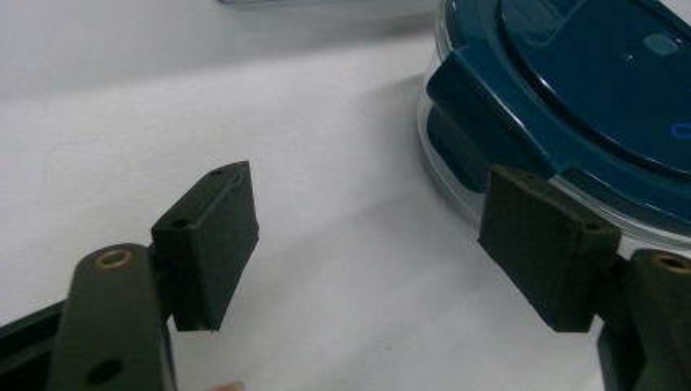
Please tell me the depth of the container at column 571, row 105 as seen from the camera. I need it in inches.
Answer:
Around 4.6 inches.
Please compute the straight-line distance between the container at column 571, row 105 and pixel column 134, row 210. I need it in inches.
Answer:
6.2 inches or so.
From where this photo was taken, how far away is pixel column 134, row 210? I need it in inches.
Answer:
It's roughly 5.0 inches from the lens.
Estimate, in the real 3D scene, the distance from pixel column 651, row 30 to pixel column 316, row 181. I need it in inches.
Answer:
Close to 6.4 inches.
Quick one: depth of pixel column 316, row 181? I need it in inches.
Answer:
About 6.1 inches.
Which one is closer to the lens, pixel column 127, row 251 or pixel column 52, row 158, in this image?
Answer:
The nearer one is pixel column 127, row 251.
the camera and pixel column 31, row 210 more than 3.5 inches apart? Reply YES or NO.
Answer:
YES
Distance of pixel column 448, row 364 from the lens? I need it in inches.
Answer:
I'd say 5.1 inches.
